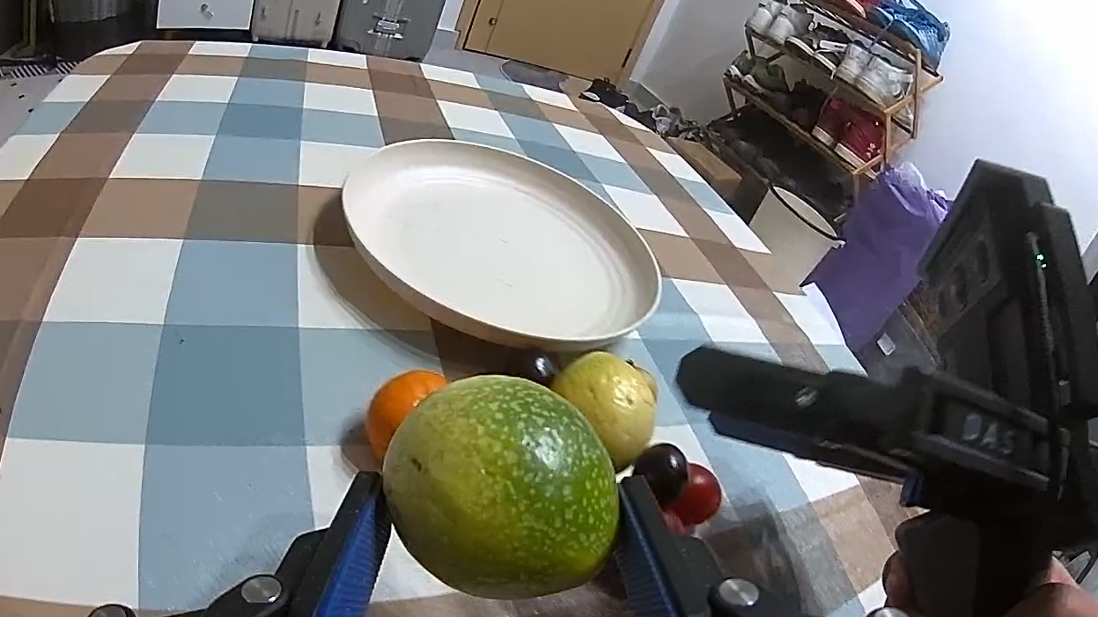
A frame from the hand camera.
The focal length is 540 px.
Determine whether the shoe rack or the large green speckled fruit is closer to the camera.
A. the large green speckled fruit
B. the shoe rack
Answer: A
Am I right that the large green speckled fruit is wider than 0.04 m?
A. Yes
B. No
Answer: A
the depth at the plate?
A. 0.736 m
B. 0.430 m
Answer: B
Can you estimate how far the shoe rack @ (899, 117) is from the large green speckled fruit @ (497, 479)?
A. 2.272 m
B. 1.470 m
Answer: A
